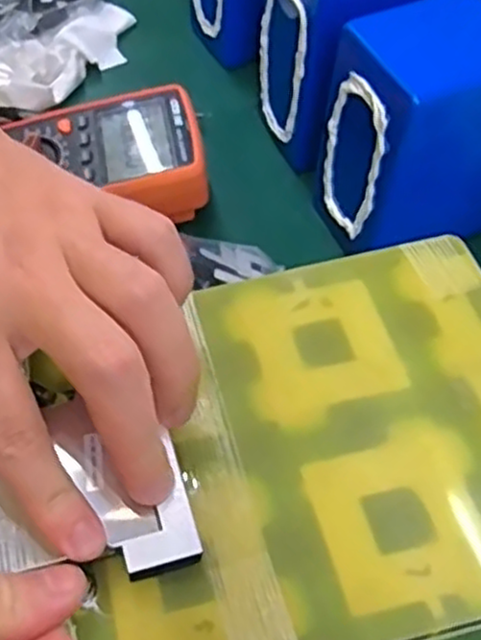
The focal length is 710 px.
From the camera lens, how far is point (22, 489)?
20.3cm

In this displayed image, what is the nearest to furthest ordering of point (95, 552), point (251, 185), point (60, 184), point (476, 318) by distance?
point (95, 552) → point (60, 184) → point (476, 318) → point (251, 185)

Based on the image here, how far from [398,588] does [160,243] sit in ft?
0.427

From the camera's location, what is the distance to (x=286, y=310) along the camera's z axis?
0.278 metres

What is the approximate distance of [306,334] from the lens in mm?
272

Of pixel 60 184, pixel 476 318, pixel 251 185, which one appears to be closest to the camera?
pixel 60 184

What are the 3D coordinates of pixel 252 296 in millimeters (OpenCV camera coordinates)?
(4, -9, 281)

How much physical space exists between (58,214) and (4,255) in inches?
0.97

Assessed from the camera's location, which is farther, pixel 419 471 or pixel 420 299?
pixel 420 299

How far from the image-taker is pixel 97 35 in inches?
23.25

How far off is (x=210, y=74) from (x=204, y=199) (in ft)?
0.501

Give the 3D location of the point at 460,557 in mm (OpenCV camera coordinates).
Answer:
(67, 73, 227)

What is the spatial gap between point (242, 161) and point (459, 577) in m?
0.369

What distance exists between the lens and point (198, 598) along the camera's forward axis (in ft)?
0.712

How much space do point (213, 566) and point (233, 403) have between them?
0.187ft

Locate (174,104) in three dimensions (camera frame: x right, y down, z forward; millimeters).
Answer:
(-45, -144, 475)

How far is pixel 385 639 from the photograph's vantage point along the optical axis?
0.699ft

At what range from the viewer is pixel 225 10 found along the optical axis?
0.553 m

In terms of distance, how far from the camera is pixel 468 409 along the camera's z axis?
0.256 m

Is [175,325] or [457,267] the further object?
[457,267]

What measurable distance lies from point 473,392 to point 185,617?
0.126 m

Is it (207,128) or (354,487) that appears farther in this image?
(207,128)

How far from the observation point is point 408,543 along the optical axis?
230 mm
